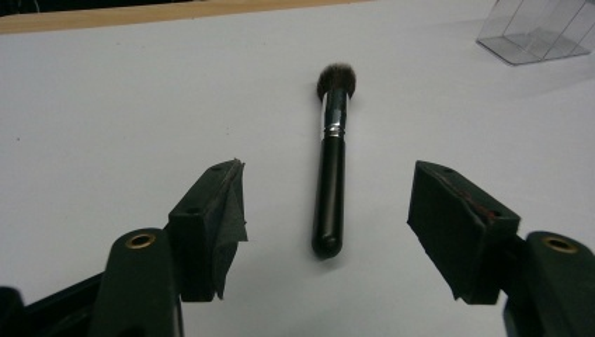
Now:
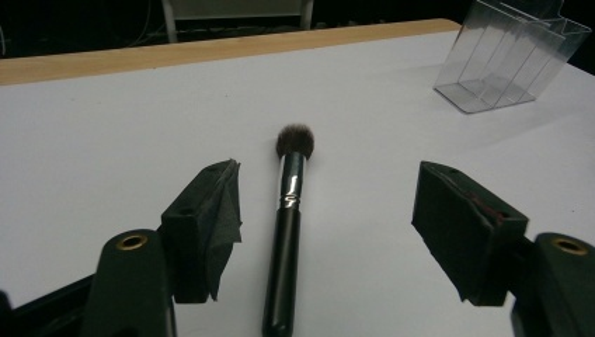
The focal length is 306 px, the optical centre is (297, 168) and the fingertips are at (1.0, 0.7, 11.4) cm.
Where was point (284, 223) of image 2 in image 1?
[330, 151]
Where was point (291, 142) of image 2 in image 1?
[333, 80]
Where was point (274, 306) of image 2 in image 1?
[324, 221]
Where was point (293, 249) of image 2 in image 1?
[341, 176]
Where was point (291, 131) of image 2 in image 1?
[333, 69]
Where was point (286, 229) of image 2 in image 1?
[332, 157]
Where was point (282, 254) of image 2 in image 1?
[331, 178]
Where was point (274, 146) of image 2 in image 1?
[315, 88]
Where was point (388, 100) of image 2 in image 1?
[428, 50]
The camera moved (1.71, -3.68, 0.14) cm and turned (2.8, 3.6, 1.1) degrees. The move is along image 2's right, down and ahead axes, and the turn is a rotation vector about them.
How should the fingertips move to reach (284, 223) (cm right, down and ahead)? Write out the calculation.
In image 1: (330, 151)
Lens distortion: small
Corrected for the turn = (330, 151) rotated by (-2.8, -3.6, -1.1) degrees = (310, 166)
Disparity in y = 166 - 223 = -57 px
Pixels from centre = 166 - 168 = -2 px
Depth = (focal length × move down - pixels from centre × move ahead) / disparity = (306 × (-3.68) - (-2) × 0.14) / (-57) = (-1126.08 - (-0.28)) / (-57) = -1125.8 / (-57) = 19.8 cm
Right of the camera = (x - centre x) × depth / focal length = (284 - 297) × 19.8 / 306 = -0.8 cm
Down from the camera = (y - centre y) × depth / focal length = (223 - 168) × 19.8 / 306 = 3.6 cm
From the fingertips = (right, down, depth) - fingertips = (-0.8, 3.6, 19.8) - (1.0, 0.7, 11.4) = (-1.8, 2.9, 8.4) cm
Between the fingers? no
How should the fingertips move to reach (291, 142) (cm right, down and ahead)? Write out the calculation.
In image 1: (333, 80)
Lens distortion: small
Corrected for the turn = (333, 80) rotated by (-2.8, -3.6, -1.1) degrees = (312, 96)
Disparity in y = 96 - 142 = -46 px
Pixels from centre = 96 - 168 = -72 px
Depth = (focal length × move down - pixels from centre × move ahead) / disparity = (306 × (-3.68) - (-72) × 0.14) / (-46) = (-1126.08 - (-10.08)) / (-46) = -1116 / (-46) = 24.3 cm
Right of the camera = (x - centre x) × depth / focal length = (291 - 297) × 24.3 / 306 = -0.5 cm
Down from the camera = (y - centre y) × depth / focal length = (142 - 168) × 24.3 / 306 = -2.1 cm
From the fingertips = (right, down, depth) - fingertips = (-0.5, -2.1, 24.3) - (1.0, 0.7, 11.4) = (-1.5, -2.8, 12.9) cm
Between the fingers? no
